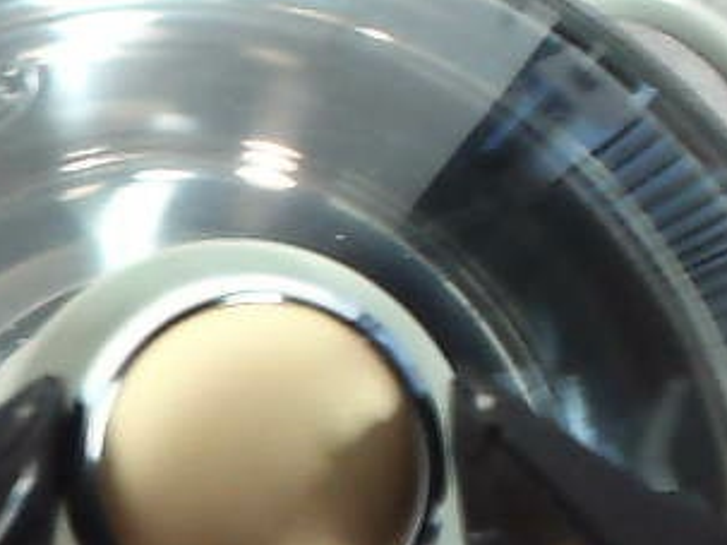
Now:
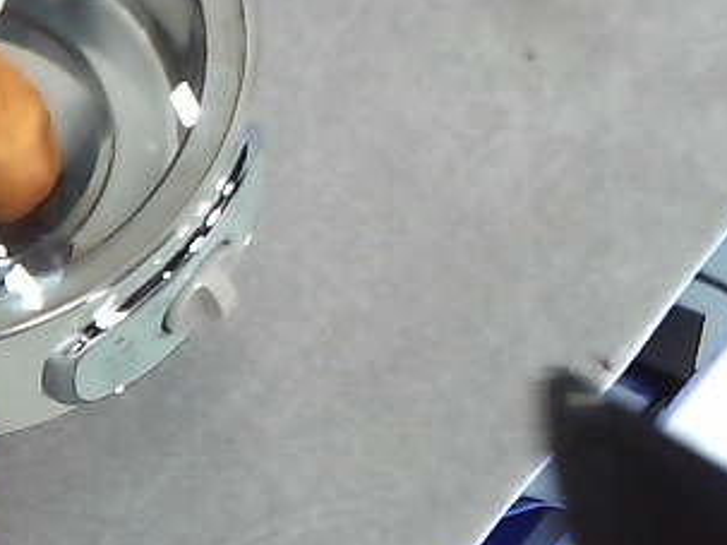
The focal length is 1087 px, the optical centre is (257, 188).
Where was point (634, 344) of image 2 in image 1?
out of view
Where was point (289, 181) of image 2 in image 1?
out of view
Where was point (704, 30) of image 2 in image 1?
out of view
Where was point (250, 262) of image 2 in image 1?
out of view
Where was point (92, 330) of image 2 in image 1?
out of view
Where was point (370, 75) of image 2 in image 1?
out of view
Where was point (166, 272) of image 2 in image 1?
out of view
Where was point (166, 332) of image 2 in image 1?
out of view
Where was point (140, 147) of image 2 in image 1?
out of view
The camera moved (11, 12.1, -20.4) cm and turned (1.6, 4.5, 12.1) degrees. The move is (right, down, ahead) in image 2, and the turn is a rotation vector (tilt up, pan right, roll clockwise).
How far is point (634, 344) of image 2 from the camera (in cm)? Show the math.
In image 1: out of view, so can't triangulate
Depth ≈ 50.7 cm
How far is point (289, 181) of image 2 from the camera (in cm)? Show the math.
In image 1: out of view, so can't triangulate
Depth ≈ 52.4 cm
